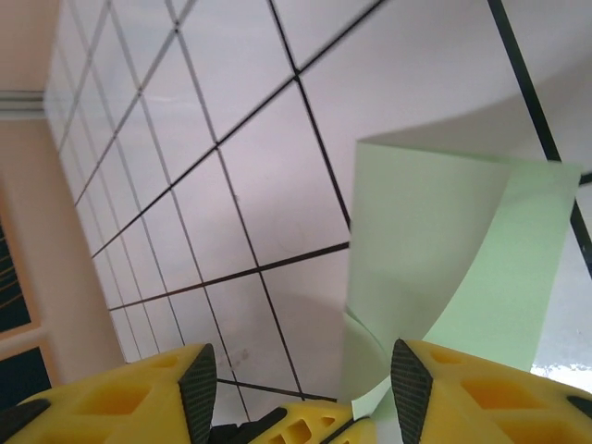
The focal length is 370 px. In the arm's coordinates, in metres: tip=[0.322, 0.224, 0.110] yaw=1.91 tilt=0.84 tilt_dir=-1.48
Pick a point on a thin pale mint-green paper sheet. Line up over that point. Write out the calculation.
Thin pale mint-green paper sheet: at (459, 233)
Spot straight below the gripper: (471, 258)
Offset right in the image ≈ -0.006 m
Offset up in the image ≈ 0.010 m
Image right, in the arm's axes = (cos(yaw), sin(yaw)) = (cos(1.91), sin(1.91)) = (-0.333, 0.943)
Image up, in the arm's axes = (-sin(yaw), cos(yaw)) = (-0.943, -0.333)
Move = offset right · image right + offset up · image up = -0.006 · (-0.333, 0.943) + 0.010 · (-0.943, -0.333) = (-0.007, -0.009) m
Goal = tip + move = (0.322, 0.224) + (-0.007, -0.009) = (0.315, 0.215) m
Length of the move = √((-0.007)² + (-0.009)²) = 0.011 m
Lined up to begin with (within 0.02 m)? 0.011 < 0.02, so yes
